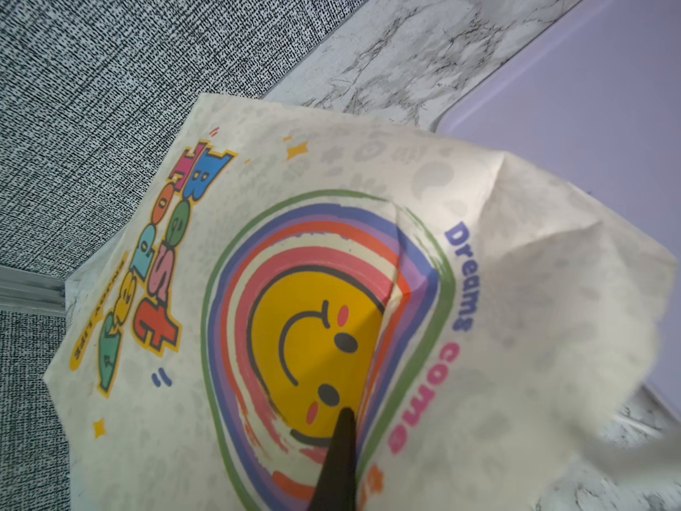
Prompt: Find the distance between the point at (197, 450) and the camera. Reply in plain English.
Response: The point at (197, 450) lies at roughly 0.109 metres from the camera.

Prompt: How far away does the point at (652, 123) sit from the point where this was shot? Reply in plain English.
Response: Along the camera's viewing axis, the point at (652, 123) is 0.185 metres out.

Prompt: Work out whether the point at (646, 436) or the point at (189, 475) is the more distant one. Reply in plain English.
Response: Of the point at (646, 436) and the point at (189, 475), the camera is farther from the point at (646, 436).

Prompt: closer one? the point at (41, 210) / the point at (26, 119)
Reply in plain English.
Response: Looking at the point at (41, 210) and the point at (26, 119), what sits nearer the lens is the point at (26, 119).

